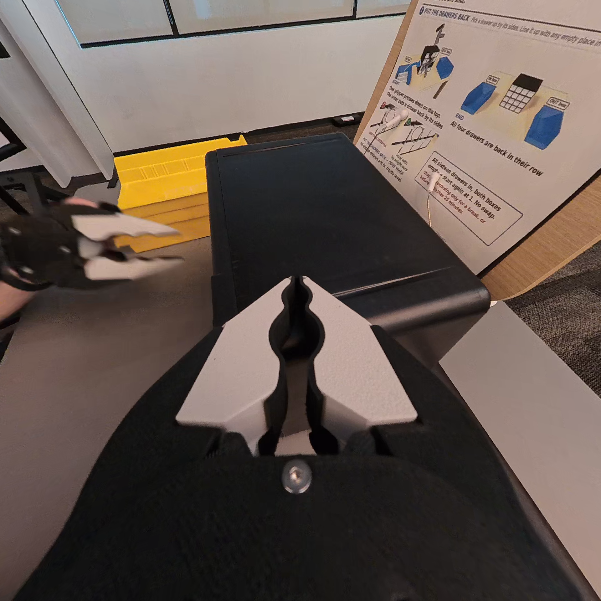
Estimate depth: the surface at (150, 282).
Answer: Approx. 45.6 cm.
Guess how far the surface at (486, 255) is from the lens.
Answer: Approx. 23.1 cm.
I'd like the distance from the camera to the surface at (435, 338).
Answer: Approx. 16.8 cm.
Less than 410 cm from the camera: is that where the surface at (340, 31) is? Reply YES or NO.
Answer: YES.
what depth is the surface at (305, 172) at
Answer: Approx. 24.1 cm.
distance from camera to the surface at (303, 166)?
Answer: Approx. 24.7 cm.
